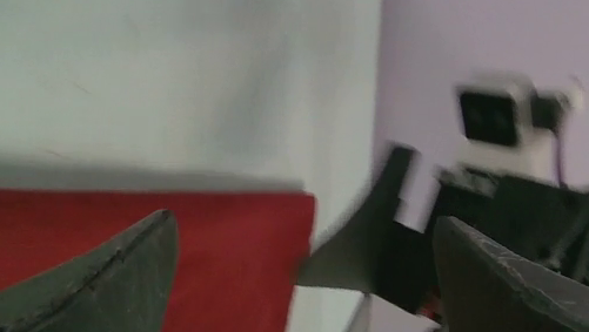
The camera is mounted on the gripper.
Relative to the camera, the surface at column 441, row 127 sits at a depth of seventy centimetres.
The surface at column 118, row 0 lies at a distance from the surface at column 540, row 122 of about twenty-four centimetres.
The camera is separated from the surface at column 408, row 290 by thirty-two centimetres.
